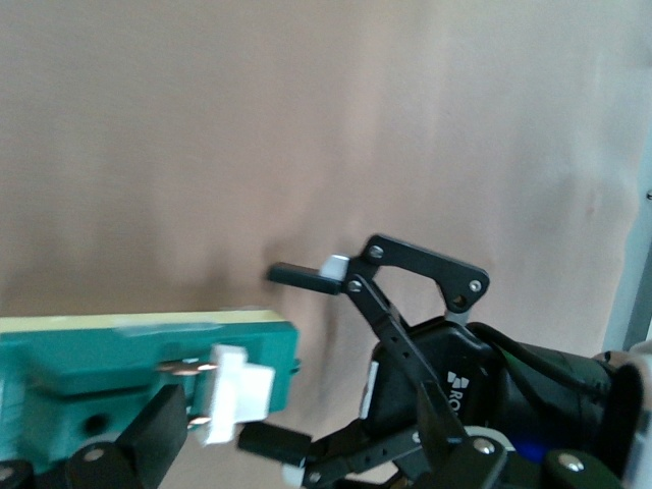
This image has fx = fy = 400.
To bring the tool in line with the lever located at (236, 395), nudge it left.
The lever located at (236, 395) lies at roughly 6.5 inches from the camera.
